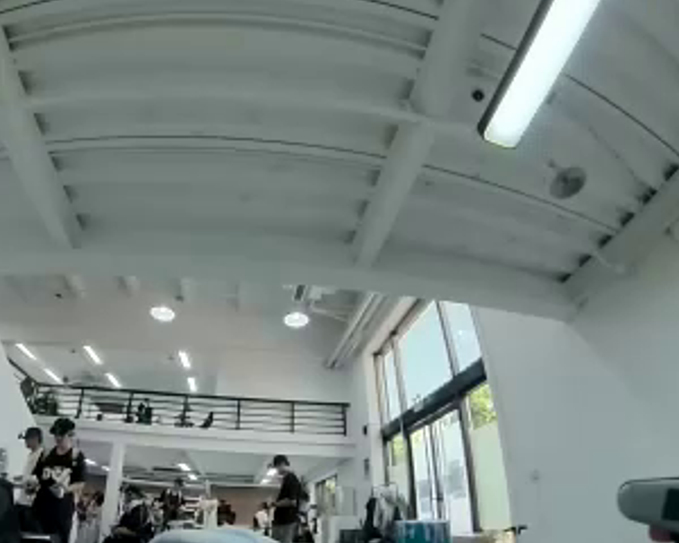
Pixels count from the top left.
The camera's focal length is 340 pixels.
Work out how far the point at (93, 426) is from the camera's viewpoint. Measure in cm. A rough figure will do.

523 centimetres.

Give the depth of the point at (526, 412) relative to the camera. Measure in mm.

3161 millimetres.

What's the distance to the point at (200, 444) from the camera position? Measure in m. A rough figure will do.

5.78 metres.

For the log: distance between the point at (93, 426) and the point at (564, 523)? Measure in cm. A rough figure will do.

767 centimetres.

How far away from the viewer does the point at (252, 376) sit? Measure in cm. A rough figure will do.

688 centimetres.

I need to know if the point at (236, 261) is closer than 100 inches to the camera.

Yes.

